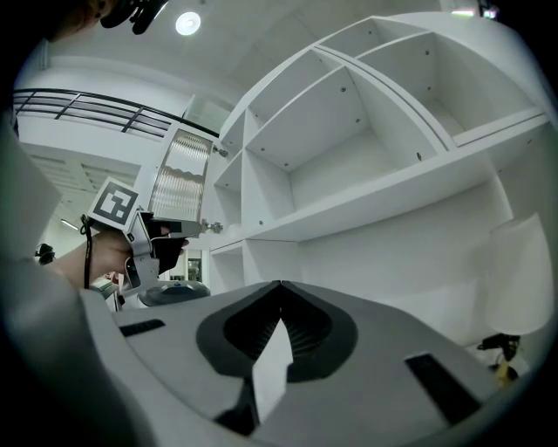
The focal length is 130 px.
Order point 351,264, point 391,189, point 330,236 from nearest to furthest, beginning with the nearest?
point 391,189 < point 351,264 < point 330,236

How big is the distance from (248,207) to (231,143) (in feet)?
2.02

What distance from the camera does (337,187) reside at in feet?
1.40

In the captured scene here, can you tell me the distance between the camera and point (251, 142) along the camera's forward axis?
0.41 metres

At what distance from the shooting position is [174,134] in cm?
49.9

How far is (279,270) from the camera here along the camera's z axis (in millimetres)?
379

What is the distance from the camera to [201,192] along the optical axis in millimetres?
549

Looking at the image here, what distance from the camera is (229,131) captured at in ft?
2.12

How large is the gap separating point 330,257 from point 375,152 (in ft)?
1.23

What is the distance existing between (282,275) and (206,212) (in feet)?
1.38

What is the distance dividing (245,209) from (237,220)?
32.2 centimetres

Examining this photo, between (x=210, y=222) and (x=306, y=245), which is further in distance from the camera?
(x=210, y=222)

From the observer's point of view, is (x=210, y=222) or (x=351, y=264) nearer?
(x=351, y=264)

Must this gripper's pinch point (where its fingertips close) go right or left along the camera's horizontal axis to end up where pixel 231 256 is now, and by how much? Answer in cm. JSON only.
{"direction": "left", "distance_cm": 21.1}

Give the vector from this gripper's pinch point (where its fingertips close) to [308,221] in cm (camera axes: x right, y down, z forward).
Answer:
(5.7, -5.0, 13.3)

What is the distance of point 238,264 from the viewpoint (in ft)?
1.85

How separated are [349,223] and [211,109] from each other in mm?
4489

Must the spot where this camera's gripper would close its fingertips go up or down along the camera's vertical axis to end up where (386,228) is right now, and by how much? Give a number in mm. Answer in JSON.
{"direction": "up", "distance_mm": 29}

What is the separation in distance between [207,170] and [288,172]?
408mm

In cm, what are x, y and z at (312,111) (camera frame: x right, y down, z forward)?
(9.2, -31.5, 31.4)

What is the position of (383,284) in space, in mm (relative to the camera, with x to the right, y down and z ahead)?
(284, 179, 291)

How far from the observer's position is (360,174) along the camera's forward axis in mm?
377

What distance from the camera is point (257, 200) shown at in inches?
15.69

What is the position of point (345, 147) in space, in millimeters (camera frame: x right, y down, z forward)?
(236, -265, 418)

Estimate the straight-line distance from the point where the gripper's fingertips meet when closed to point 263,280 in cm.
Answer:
24.6

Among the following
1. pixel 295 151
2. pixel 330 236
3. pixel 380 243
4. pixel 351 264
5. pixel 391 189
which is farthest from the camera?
pixel 295 151

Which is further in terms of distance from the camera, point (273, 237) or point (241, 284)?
point (241, 284)
